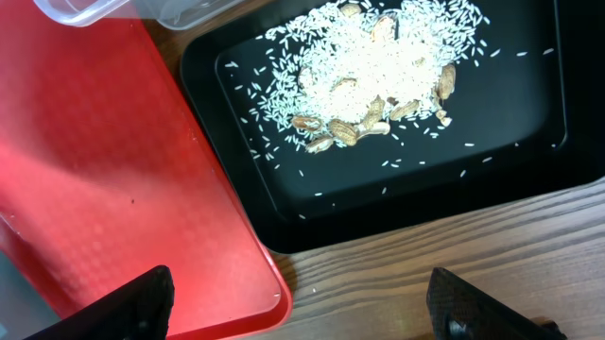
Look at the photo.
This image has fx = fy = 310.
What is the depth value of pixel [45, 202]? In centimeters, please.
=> 33 cm
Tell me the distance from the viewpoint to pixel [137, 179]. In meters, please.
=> 0.30 m
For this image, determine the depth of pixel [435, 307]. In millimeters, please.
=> 90 mm
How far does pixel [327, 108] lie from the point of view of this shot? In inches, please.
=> 10 in
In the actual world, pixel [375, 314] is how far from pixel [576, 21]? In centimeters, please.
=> 30 cm
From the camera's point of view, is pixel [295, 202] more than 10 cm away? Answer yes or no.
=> Yes
